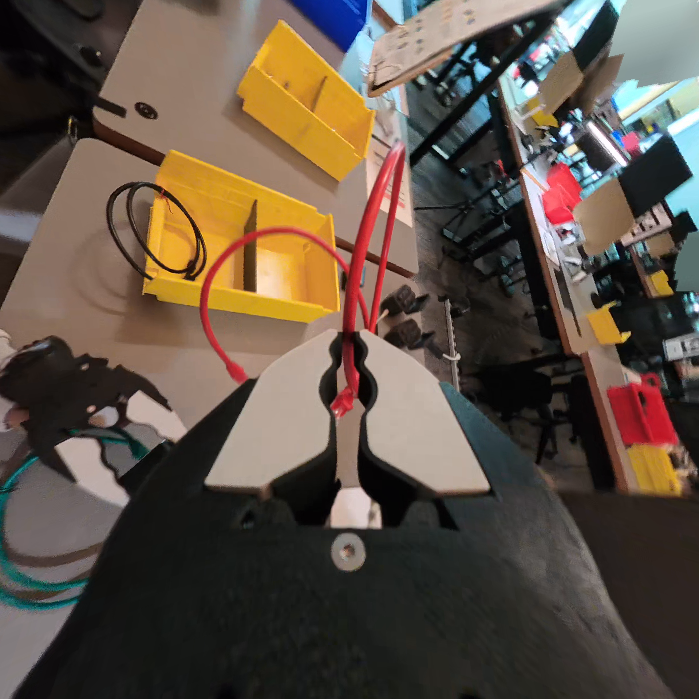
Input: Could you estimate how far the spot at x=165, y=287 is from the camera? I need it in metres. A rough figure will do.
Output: approximately 0.41 metres
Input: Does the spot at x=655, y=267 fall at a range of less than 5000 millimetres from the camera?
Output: yes
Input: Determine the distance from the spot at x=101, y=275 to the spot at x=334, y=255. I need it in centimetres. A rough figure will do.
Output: approximately 35 centimetres
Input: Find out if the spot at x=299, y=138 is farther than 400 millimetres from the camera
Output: yes
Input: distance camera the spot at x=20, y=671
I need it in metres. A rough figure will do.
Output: approximately 0.29 metres
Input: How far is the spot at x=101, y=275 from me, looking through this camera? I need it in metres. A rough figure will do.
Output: approximately 0.43 metres
